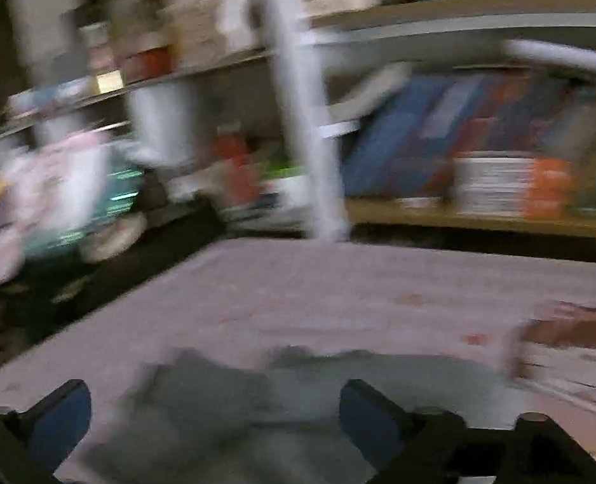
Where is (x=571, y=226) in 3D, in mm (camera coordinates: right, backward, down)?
(376, -568, -27)

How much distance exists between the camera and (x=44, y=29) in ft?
4.356

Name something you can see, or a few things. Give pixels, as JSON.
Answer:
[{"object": "grey garment", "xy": [229, 423]}]

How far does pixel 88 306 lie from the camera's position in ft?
2.105

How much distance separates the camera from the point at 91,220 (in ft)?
2.327

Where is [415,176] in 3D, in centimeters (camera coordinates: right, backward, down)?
(18.7, -72.8, -10.2)

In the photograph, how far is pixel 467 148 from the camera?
26.35 inches

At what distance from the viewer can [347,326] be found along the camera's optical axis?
0.495 metres

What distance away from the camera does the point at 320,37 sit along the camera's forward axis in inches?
27.61

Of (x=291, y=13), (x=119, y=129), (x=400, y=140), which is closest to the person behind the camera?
(x=291, y=13)

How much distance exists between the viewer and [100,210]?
0.708 m

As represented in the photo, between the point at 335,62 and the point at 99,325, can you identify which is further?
the point at 335,62

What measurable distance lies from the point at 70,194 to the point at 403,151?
52.7 cm

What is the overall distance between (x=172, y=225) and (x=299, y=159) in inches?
9.49

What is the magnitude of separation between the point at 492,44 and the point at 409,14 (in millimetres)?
207

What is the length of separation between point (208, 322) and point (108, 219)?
10.91 inches

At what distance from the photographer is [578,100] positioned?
0.560 meters

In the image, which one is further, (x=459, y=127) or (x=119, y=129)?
(x=119, y=129)
